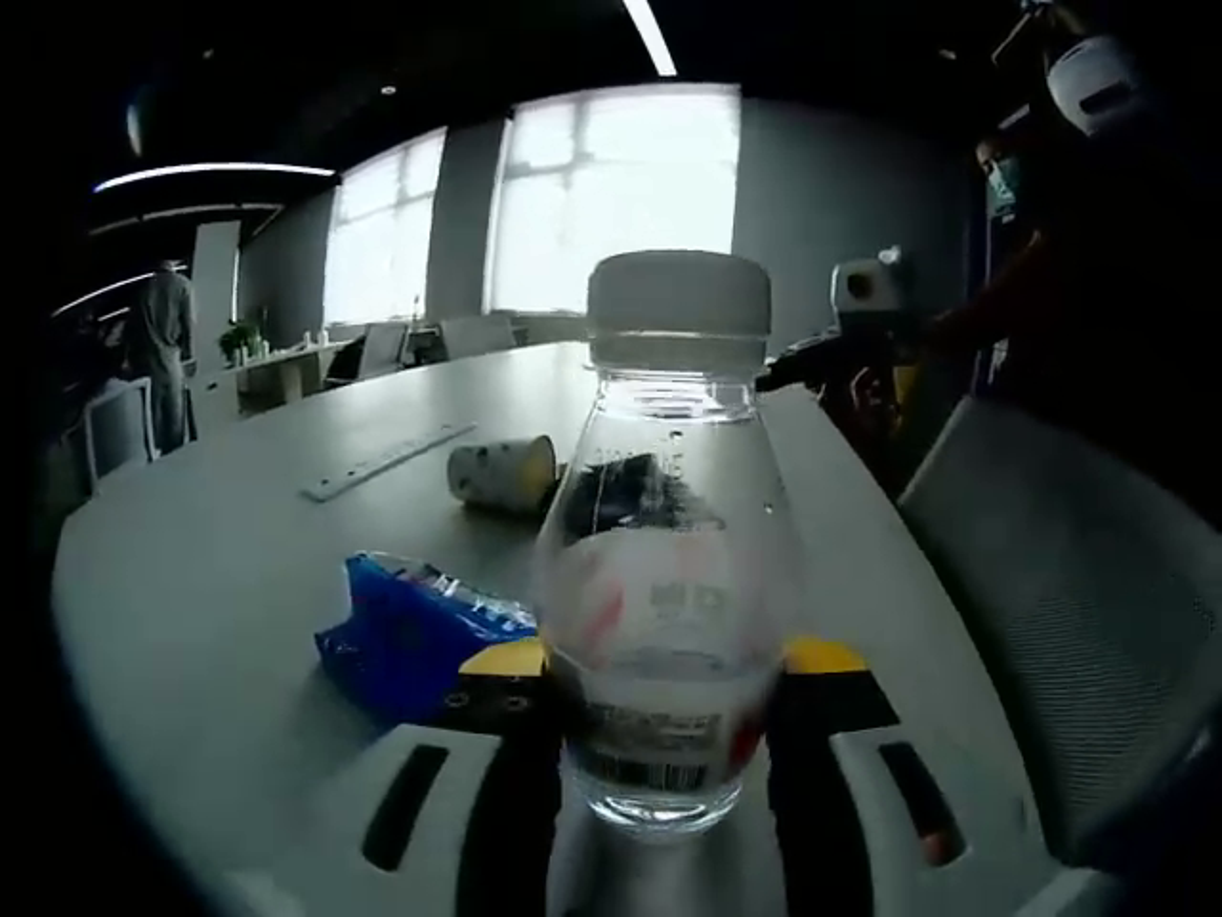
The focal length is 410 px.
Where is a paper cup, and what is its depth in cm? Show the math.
Position in the image: (506, 476)
Endpoints: (498, 441), (506, 510)
Apparent span = sqrt((506 - 498)^2 + (510 - 441)^2) = 69 px
True span ≈ 5.5 cm
Depth = focal length * true span / apparent span = 410 * 5.5 / 69 = 32.7 cm
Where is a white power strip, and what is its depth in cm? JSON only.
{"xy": [346, 478], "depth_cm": 35.2}
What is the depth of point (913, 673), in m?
0.181
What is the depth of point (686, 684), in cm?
6.8
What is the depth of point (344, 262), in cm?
281.9
